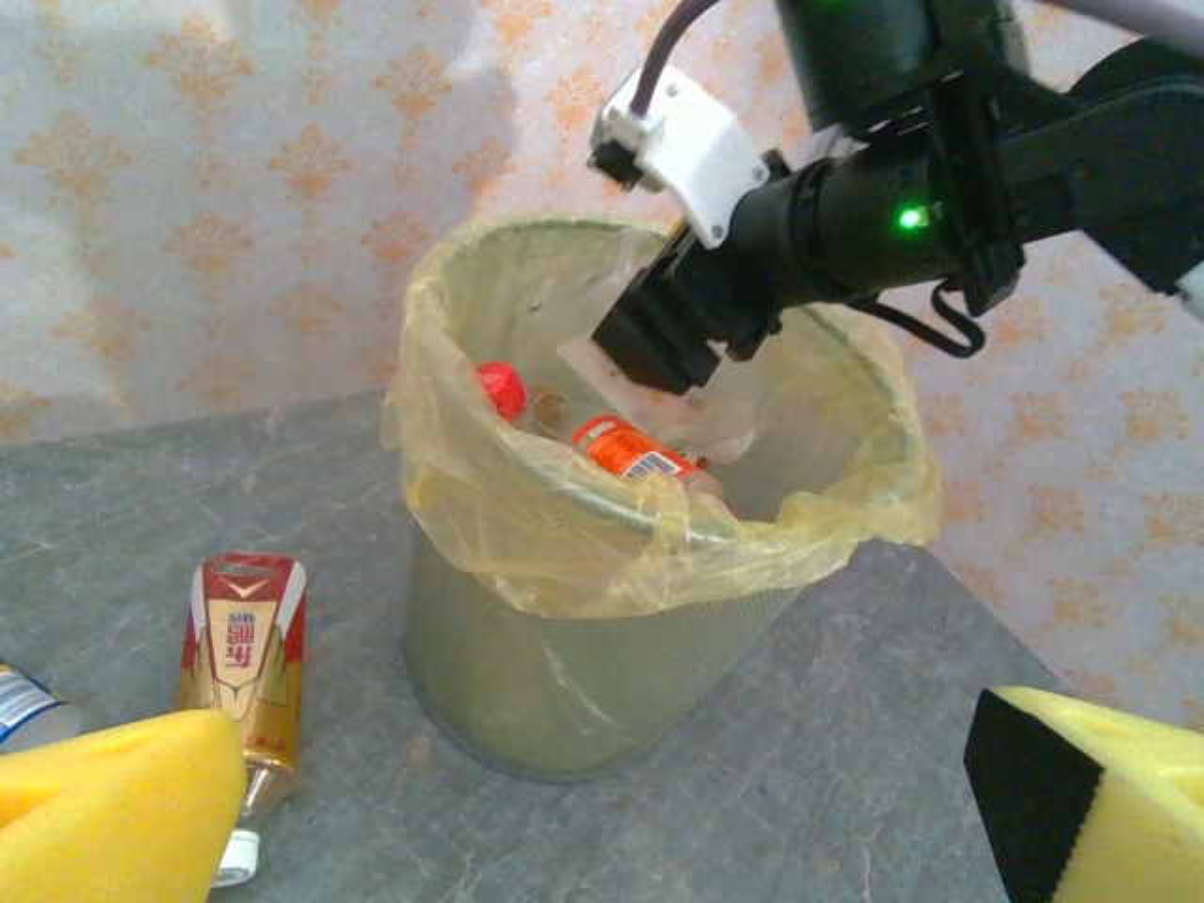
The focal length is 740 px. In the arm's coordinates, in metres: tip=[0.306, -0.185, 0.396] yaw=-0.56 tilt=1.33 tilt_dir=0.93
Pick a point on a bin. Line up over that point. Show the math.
Bin: pixel (563, 661)
Going straight down, the gripper lands: below the image
Gap right in the image ≈ 0.053 m
Gap up in the image ≈ 0.169 m
Image right, in the arm's axes = (cos(yaw), sin(yaw)) = (cos(-0.56), sin(-0.56)) = (0.847, -0.531)
Image up, in the arm's axes = (-sin(yaw), cos(yaw)) = (0.531, 0.847)
Move = gap right × image right + gap up × image up = 0.053 × (0.847, -0.531) + 0.169 × (0.531, 0.847) = (0.135, 0.115) m
Goal = tip + move = (0.306, -0.185) + (0.135, 0.115) = (0.441, -0.070) m
Distance to move = √(0.135² + 0.115²) = 0.177 m
Lined up already (within 0.02 m)? 0.177 ≥ 0.02, so no
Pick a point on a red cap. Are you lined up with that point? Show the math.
Red cap: pixel (501, 390)
Going straight down, the gripper lands: below the image
Gap right in the image ≈ -0.011 m
Gap up in the image ≈ 0.210 m
Image right, in the arm's axes = (cos(yaw), sin(yaw)) = (cos(-0.56), sin(-0.56)) = (0.847, -0.531)
Image up, in the arm's axes = (-sin(yaw), cos(yaw)) = (0.531, 0.847)
Move = gap right × image right + gap up × image up = -0.011 × (0.847, -0.531) + 0.210 × (0.531, 0.847) = (0.102, 0.184) m
Goal = tip + move = (0.306, -0.185) + (0.102, 0.184) = (0.408, -0.001) m
Distance to move = √(0.102² + 0.184²) = 0.210 m
Lined up (within 0.02 m)? 0.210 ≥ 0.02, so no
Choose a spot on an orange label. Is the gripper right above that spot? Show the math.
Orange label: pixel (631, 450)
Going straight down, the gripper lands: below the image
Gap right in the image ≈ 0.071 m
Gap up in the image ≈ 0.271 m
Image right, in the arm's axes = (cos(yaw), sin(yaw)) = (cos(-0.56), sin(-0.56)) = (0.847, -0.531)
Image up, in the arm's axes = (-sin(yaw), cos(yaw)) = (0.531, 0.847)
Move = gap right × image right + gap up × image up = 0.071 × (0.847, -0.531) + 0.271 × (0.531, 0.847) = (0.204, 0.192) m
Goal = tip + move = (0.306, -0.185) + (0.204, 0.192) = (0.510, 0.007) m
Distance to move = √(0.204² + 0.192²) = 0.280 m
Lined up (within 0.02 m)? 0.280 ≥ 0.02, so no
